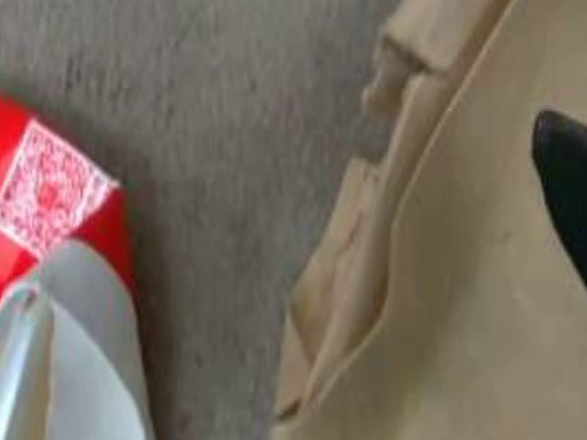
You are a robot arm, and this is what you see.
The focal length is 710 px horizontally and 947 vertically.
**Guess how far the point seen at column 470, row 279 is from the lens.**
0.171 meters

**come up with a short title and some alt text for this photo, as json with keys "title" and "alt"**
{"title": "red and brown on grey", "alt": "a blurry close-up of a red item with a white patterned square and a torn-edged brown sheet of material on a grey surface"}

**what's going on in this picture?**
it's a blurry close-up of a grey surface with a red and white item on the left, a big piece of tan material with a ragged edge on the right, and gripper parts poking in at the sides.

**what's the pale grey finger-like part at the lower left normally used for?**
it's normally used for gripping and picking things up.

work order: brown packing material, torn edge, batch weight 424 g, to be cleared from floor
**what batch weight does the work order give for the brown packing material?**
the work order gives a batch weight of 424 g.

